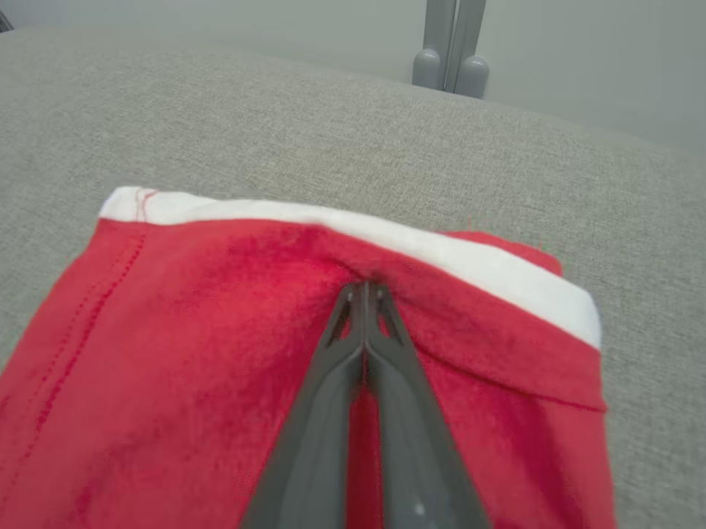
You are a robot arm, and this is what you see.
Question: From where this photo was taken, how far away is the surface at (565, 247) (inches)? Return JSON.
Answer: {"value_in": 6.2}

Question: Which of the two, the surface at (469, 186) or the surface at (408, 21), is further from the camera? Return JSON.
Answer: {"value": "surface at (408, 21)"}

Question: Identify the one closer to the camera: the surface at (645, 55) or the surface at (184, 156). Return JSON.
Answer: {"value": "surface at (184, 156)"}

Question: Does the surface at (671, 179) sit beyond the 4.4 inches mark from the camera? Return JSON.
Answer: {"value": true}

Question: how far away is the surface at (143, 443) from the camera in this shot
Measure in inches. Return JSON.
Answer: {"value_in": 3.5}

Question: So how far is the surface at (645, 55) from the surface at (671, 179) (inches)? Return JSON.
Answer: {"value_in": 13.6}

